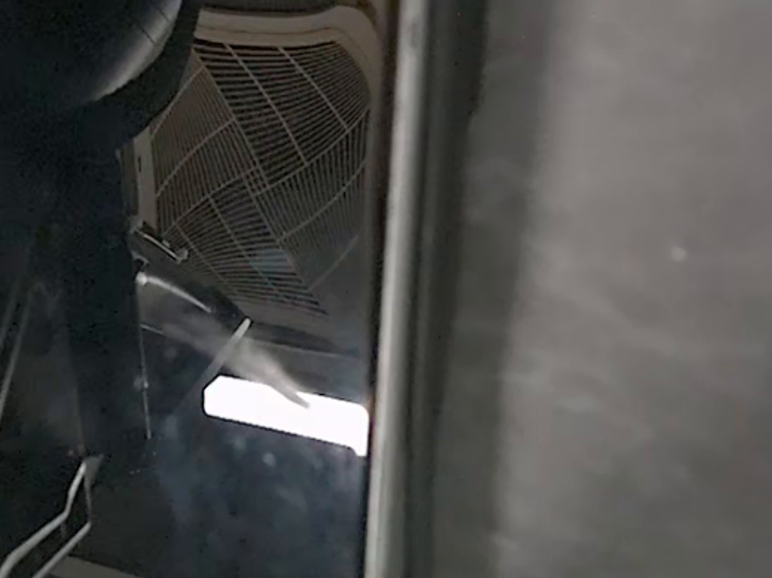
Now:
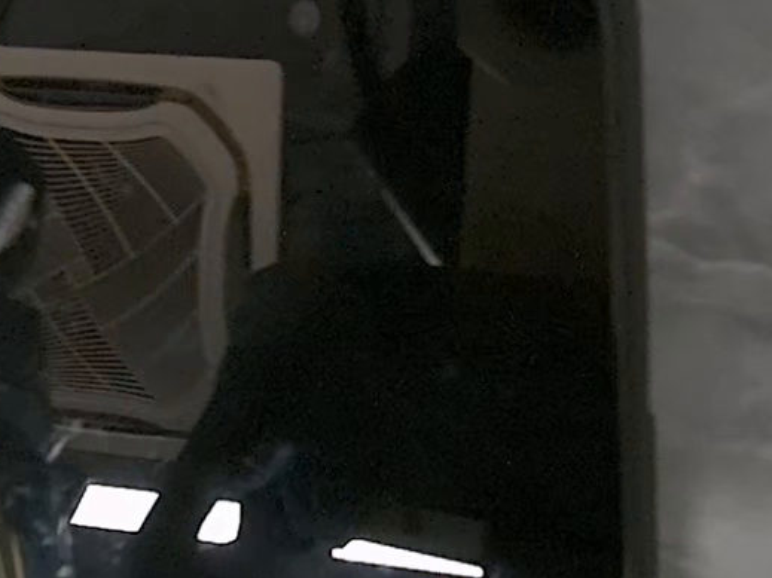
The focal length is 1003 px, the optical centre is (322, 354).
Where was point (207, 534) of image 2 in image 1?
moved
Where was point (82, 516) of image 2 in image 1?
moved
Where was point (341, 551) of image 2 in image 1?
moved
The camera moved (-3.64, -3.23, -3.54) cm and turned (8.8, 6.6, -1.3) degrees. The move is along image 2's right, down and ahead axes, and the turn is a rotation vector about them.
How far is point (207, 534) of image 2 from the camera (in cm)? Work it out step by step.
Same point in image 1: it moved, so can't triangulate
Estimated depth ≈ 11.4 cm
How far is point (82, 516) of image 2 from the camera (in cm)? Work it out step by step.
Same point in image 1: it moved, so can't triangulate
Estimated depth ≈ 11.7 cm
